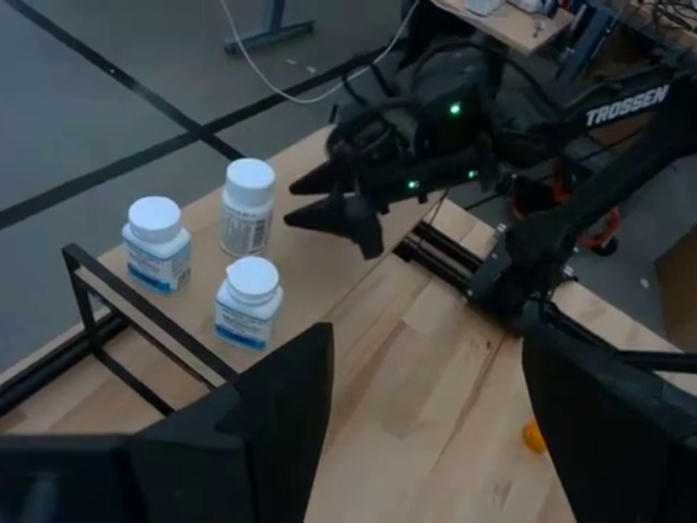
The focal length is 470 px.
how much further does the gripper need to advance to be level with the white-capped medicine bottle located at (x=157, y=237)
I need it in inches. Roughly 11 inches.
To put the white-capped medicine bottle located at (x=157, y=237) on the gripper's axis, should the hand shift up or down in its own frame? Down.
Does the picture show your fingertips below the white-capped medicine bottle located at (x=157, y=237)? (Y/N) Y.
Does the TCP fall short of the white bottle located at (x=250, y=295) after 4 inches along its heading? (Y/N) Y.
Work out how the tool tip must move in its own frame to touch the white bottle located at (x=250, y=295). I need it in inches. 5 inches left; 4 inches down; 9 inches forward.
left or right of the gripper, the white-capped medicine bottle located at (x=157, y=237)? Left.
